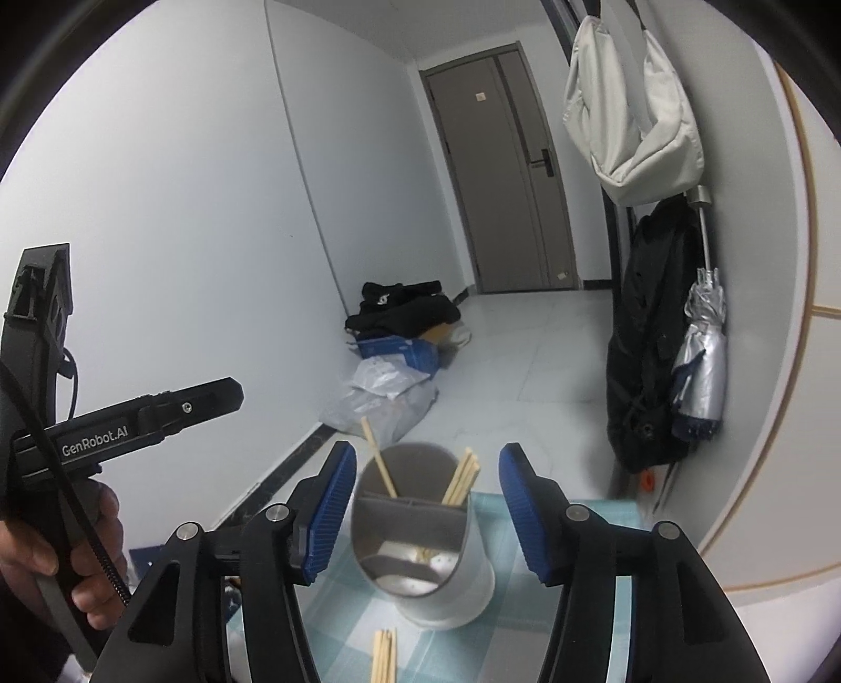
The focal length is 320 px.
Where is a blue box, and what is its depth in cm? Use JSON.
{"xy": [421, 354], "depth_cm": 149.0}
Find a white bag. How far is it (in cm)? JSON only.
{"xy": [637, 169], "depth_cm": 27.1}
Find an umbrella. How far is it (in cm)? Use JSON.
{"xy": [699, 373], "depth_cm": 30.1}
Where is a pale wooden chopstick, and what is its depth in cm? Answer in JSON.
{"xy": [381, 468], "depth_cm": 28.1}
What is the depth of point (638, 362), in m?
0.403
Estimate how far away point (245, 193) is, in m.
0.951
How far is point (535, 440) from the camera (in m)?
1.057
